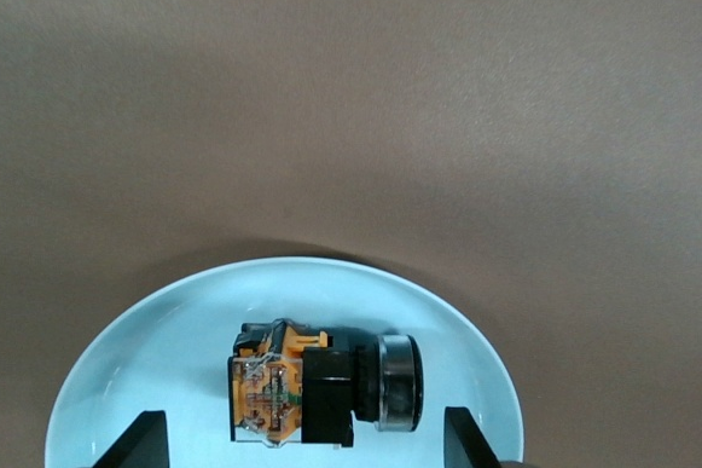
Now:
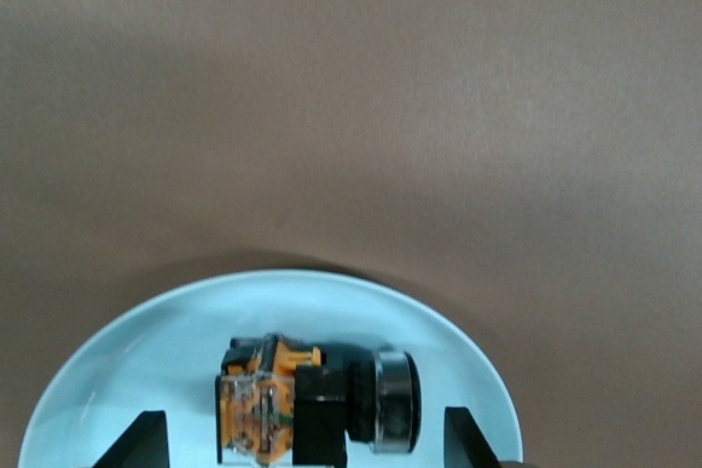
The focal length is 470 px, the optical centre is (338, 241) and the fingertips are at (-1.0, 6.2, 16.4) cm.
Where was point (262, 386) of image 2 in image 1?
[272, 367]
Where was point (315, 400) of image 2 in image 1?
[322, 380]
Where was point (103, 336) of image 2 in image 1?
[118, 325]
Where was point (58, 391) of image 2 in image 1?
[78, 378]
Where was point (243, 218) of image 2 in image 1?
[252, 208]
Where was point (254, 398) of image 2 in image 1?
[264, 378]
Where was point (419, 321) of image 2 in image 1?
[422, 305]
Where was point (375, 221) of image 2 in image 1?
[378, 211]
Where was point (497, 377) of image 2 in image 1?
[498, 361]
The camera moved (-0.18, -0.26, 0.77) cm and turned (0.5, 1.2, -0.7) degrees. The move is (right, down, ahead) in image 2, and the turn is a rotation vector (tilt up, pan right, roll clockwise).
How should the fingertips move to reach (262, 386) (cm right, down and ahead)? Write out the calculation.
Match in image 1: (272, 367)
Lens distortion: small
Corrected for the turn = (272, 367) rotated by (-0.5, -1.2, 0.7) degrees = (260, 371)
Shift in y = 371 - 386 = -15 px
Pixels from centre = 371 - 241 = 130 px
Depth = (focal length × move down - pixels from centre × move ahead) / shift = (470 × (-0.26) - 130 × 0.77) / (-15) = (-122.2 - 100.1) / (-15) = -222.3 / (-15) = 14.8 cm
Right of the camera = (x - centre x) × depth / focal length = (262 - 338) × 14.8 / 470 = -2.4 cm
Down from the camera = (y - centre y) × depth / focal length = (386 - 241) × 14.8 / 470 = 4.6 cm
From the fingertips = (right, down, depth) - fingertips = (-2.4, 4.6, 14.8) - (-1.0, 6.2, 16.4) = (-1.4, -1.6, -1.6) cm
Between the fingers? maybe
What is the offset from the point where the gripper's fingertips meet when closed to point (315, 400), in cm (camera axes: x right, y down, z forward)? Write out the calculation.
Match in image 1: (322, 380)
Lens distortion: small
Corrected for the turn = (322, 380) rotated by (-0.5, -1.2, 0.7) degrees = (310, 384)
Shift in y = 384 - 400 = -16 px
Pixels from centre = 384 - 241 = 143 px
Depth = (focal length × move down - pixels from centre × move ahead) / shift = (470 × (-0.26) - 143 × 0.77) / (-16) = (-122.2 - 110.11) / (-16) = -232.31 / (-16) = 14.5 cm
Right of the camera = (x - centre x) × depth / focal length = (315 - 338) × 14.5 / 470 = -0.7 cm
Down from the camera = (y - centre y) × depth / focal length = (400 - 241) × 14.5 / 470 = 4.9 cm
From the fingertips = (right, down, depth) - fingertips = (-0.7, 4.9, 14.5) - (-1.0, 6.2, 16.4) = (0.3, -1.3, -1.9) cm
Between the fingers? maybe
